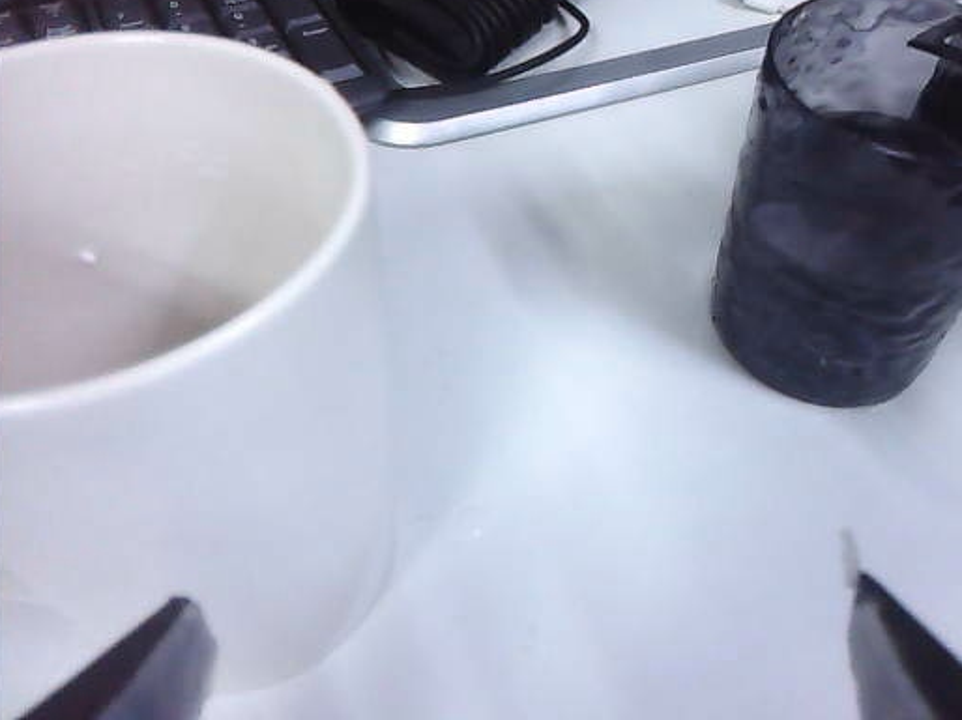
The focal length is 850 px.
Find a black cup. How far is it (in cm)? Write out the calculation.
Position in the image: (910, 120)
Edge pixels: (758, 378), (959, 6)
Size in pixels = √((959 − 758)² + (378 − 6)²) = 423 px
Real size ≈ 11.6 cm
Distance = focal length × real size / size in pixels = 850 × 11.6 / 423 = 23.3 cm
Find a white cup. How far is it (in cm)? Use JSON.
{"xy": [189, 403], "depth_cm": 11.2}
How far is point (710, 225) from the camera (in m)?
0.307
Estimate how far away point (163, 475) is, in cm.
11.9
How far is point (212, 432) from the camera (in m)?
0.119
